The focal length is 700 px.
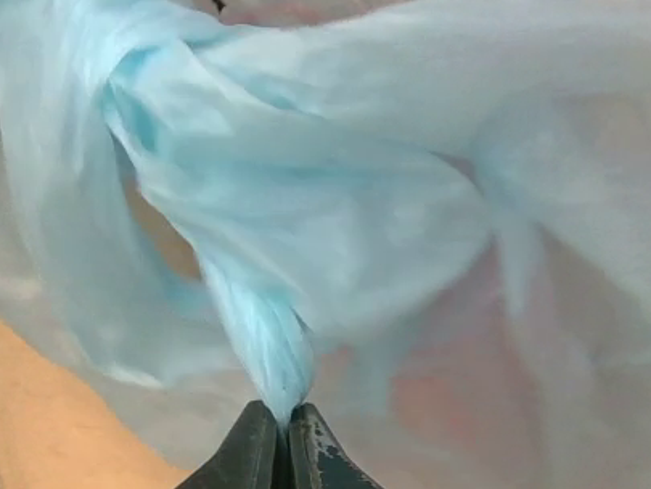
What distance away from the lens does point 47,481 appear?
1.159 feet

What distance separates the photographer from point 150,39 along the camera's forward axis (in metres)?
0.12

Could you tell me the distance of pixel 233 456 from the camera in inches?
4.11

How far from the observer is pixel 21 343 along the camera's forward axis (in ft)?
1.24

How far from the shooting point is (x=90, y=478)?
0.34 m

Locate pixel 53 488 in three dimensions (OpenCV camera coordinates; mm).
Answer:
(-143, 127, 351)

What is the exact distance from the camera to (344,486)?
0.09 meters

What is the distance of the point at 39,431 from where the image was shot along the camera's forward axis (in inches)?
14.21

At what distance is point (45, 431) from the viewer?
360 mm

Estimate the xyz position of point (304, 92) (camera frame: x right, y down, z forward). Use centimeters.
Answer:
(-0.4, -2.6, 12.3)

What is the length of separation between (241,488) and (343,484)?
14 millimetres

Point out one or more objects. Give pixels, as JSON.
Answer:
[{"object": "bag film", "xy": [502, 388]}]
